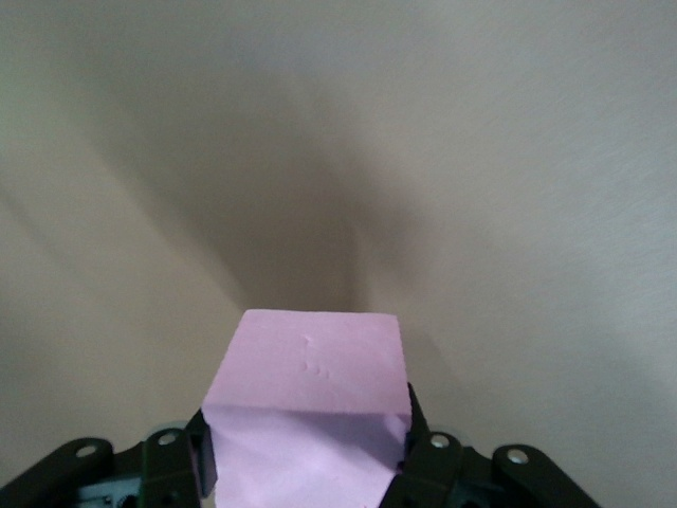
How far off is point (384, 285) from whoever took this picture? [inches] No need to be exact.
8 inches

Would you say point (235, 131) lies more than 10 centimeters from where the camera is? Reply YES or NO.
YES

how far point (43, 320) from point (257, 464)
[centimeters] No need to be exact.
25 centimeters

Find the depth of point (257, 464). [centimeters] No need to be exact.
13 centimeters

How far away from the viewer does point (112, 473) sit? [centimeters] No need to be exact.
11 centimeters

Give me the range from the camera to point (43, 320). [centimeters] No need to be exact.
30 centimeters

